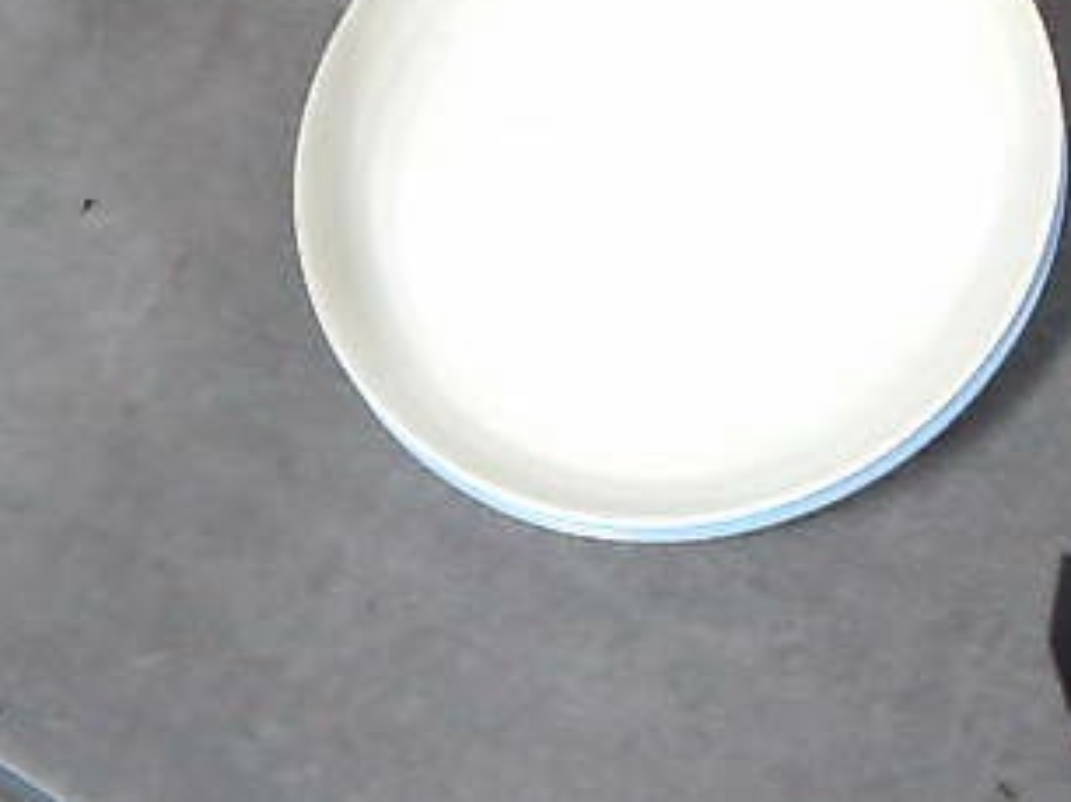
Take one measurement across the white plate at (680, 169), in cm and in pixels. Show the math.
Actual size ≈ 20.9 cm
Edges: (295, 175), (1065, 175)
Size in pixels = 1065 − 295 = 770 px
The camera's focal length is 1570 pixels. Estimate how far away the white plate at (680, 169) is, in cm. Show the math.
Distance = focal length × actual size / size in pixels = 1570 × 20.9 / 770 = 42.6 cm
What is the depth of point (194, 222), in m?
0.486
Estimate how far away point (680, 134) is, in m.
0.440
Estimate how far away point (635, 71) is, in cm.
45.1
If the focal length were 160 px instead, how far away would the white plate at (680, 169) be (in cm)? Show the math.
Distance = focal length × actual size / size in pixels = 160 × 20.9 / 770 = 4.3 cm
